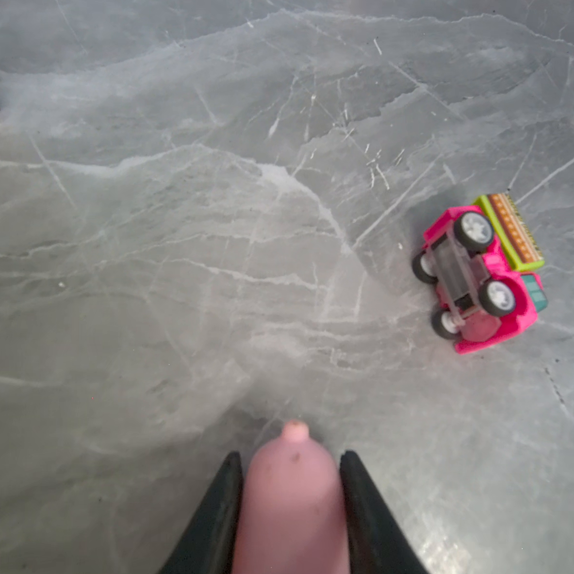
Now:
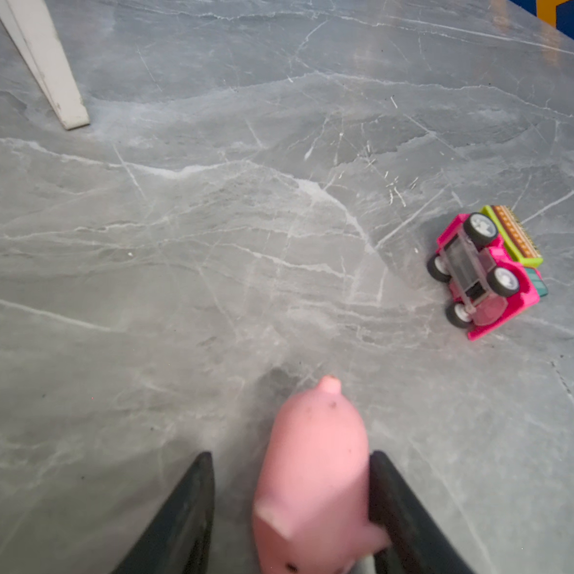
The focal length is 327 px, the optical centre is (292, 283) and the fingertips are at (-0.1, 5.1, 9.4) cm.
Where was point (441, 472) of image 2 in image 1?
[421, 510]
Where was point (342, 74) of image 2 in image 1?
[314, 12]
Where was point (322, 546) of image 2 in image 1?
out of view
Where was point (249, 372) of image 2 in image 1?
[208, 419]
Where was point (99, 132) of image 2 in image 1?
[12, 120]
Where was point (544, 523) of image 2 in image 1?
[526, 553]
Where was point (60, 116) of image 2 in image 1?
out of view
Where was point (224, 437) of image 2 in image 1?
[183, 499]
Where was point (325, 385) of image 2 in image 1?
[289, 433]
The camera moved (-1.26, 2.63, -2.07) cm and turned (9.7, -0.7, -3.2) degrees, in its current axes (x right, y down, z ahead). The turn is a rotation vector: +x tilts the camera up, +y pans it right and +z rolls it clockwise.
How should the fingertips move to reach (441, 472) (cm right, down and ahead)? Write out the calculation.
Match in image 1: (421, 510)
Lens distortion: small
Corrected for the turn = (421, 510) rotated by (-9.7, 0.7, 3.2) degrees = (429, 614)
Disparity in y = 614 − 472 = 142 px
Pixels from centre = 614 − 283 = 331 px
Depth = (focal length × move down − pixels from centre × move ahead) ÷ disparity = (327 × 2.63 − 331 × (-2.07)) ÷ 142 = (860.01 − (-685.17)) ÷ 142 = 1545.18 ÷ 142 = 10.9 cm
Right of the camera ≈ 4.9 cm
Down from the camera ≈ 5.9 cm
Offset = (right, down, depth) − fingertips = (4.9, 5.9, 10.9) − (-0.1, 5.1, 9.4) = (5.0, 0.8, 1.5) cm
If I closed now, would that point be between the fingertips? no
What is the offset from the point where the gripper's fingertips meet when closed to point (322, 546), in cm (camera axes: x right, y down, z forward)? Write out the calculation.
Match in image 1: out of view, so can't triangulate
Depth by eye ≈ 7.4 cm
Right of the camera ≈ 0.7 cm
Down from the camera ≈ 5.6 cm
Offset = (right, down, depth) − fingertips = (0.7, 5.6, 7.4) − (-0.1, 5.1, 9.4) = (0.8, 0.5, -2.0) cm
If I closed now, would that point be between the fingertips? yes
